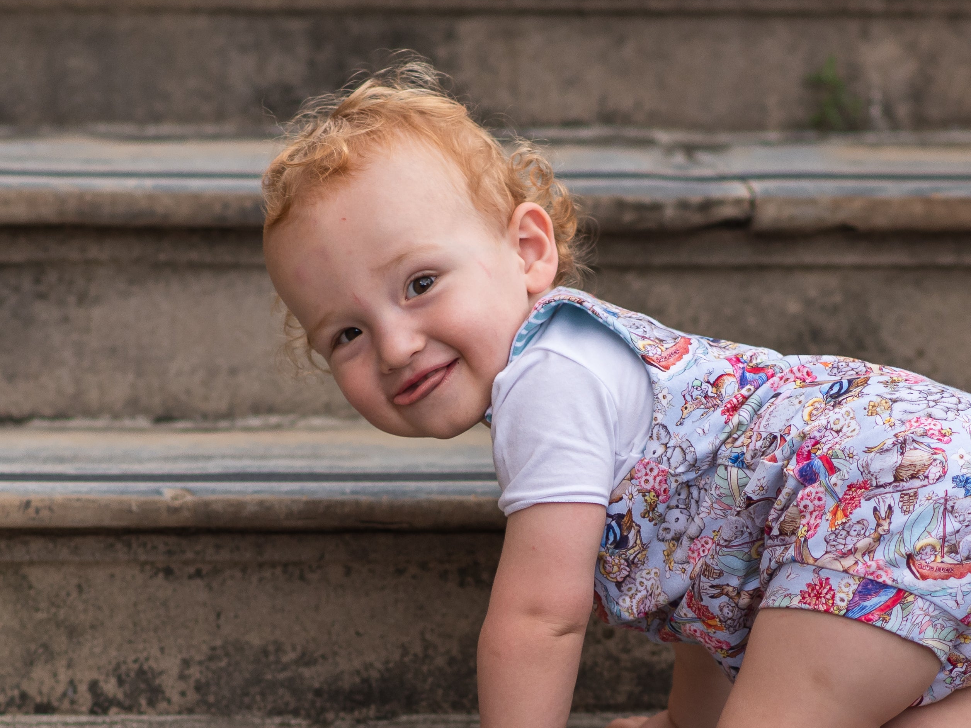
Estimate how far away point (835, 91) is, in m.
2.987
